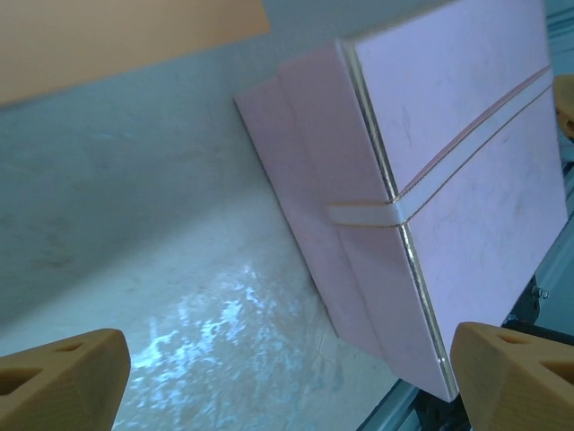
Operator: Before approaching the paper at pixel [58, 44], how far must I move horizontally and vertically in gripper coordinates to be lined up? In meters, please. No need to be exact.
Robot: Left: 0.08 m; up: 0.07 m
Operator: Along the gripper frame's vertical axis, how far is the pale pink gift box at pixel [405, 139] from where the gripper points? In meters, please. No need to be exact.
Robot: Up: 0.04 m
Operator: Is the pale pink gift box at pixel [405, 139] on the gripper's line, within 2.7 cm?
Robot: No
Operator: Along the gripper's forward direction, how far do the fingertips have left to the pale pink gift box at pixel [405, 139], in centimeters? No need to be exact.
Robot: 5 cm
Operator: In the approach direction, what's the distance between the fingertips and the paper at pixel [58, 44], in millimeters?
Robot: 59 mm
